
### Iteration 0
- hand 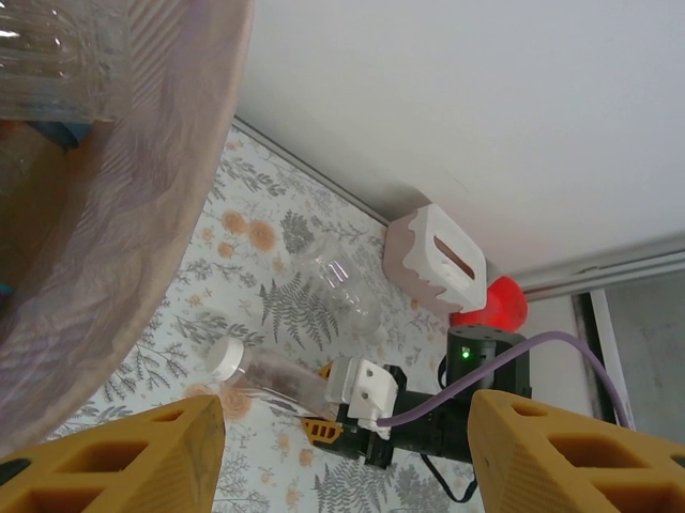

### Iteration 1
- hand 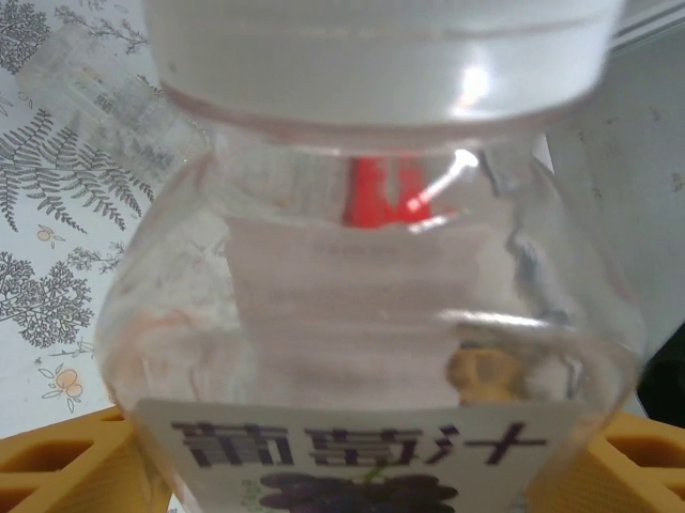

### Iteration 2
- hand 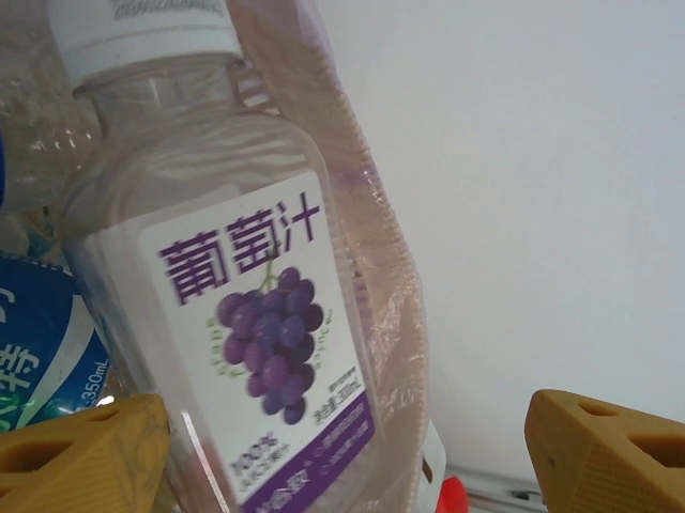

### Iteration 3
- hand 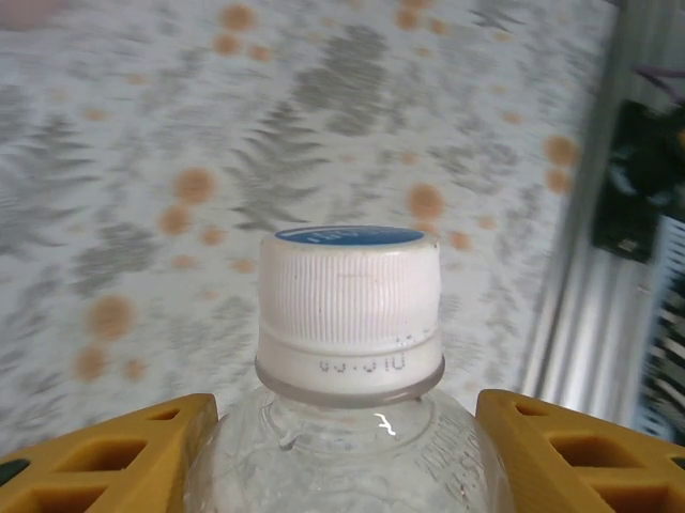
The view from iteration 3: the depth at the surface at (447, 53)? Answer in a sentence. The camera is separated from the surface at (447, 53) by 50.4 centimetres.

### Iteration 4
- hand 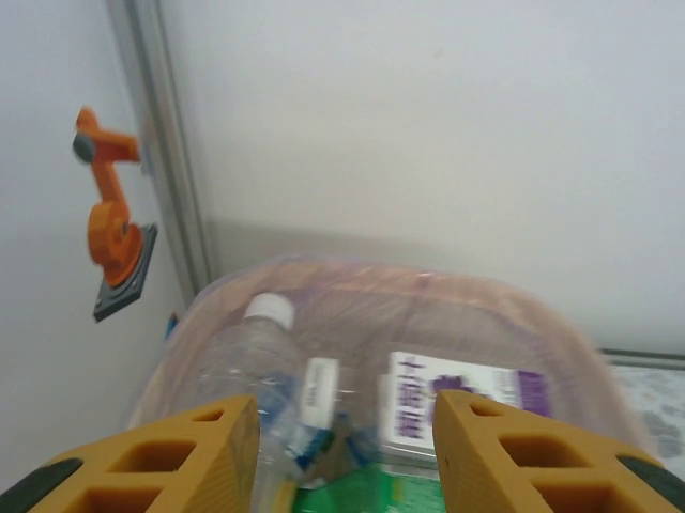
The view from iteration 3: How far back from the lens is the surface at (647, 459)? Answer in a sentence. Looking through the camera, the surface at (647, 459) is about 6.2 centimetres away.
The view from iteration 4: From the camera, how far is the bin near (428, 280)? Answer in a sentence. The camera sees the bin near (428, 280) at a depth of 29.3 centimetres.
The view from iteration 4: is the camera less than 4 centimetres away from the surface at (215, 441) no
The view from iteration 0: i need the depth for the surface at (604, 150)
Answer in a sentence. Seen from the camera, the surface at (604, 150) lies at a depth of 59.6 centimetres.
